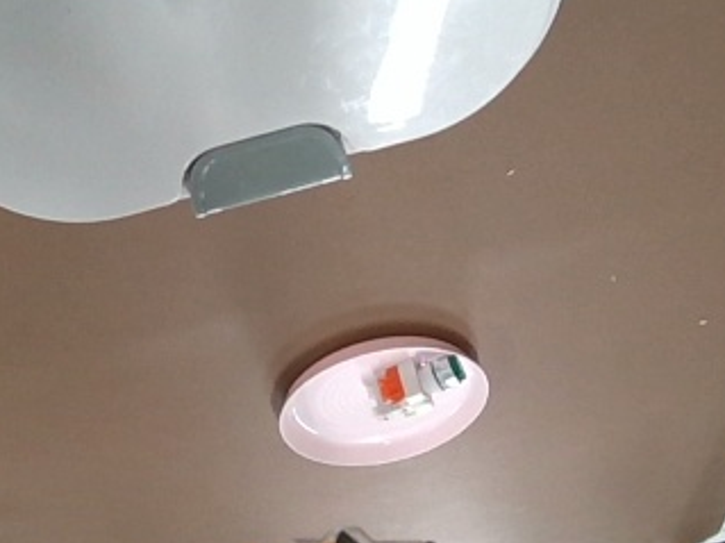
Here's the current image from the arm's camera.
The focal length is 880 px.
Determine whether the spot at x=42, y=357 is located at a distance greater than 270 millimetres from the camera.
yes
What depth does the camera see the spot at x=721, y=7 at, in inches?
I'd estimate 20.9 inches.
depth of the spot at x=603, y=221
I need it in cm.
Estimated at 65.1 centimetres.
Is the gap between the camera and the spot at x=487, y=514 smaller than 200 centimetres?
yes
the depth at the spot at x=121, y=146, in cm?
It's roughly 32.0 centimetres from the lens.
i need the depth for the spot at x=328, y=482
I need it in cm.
The depth is 87.3 centimetres.
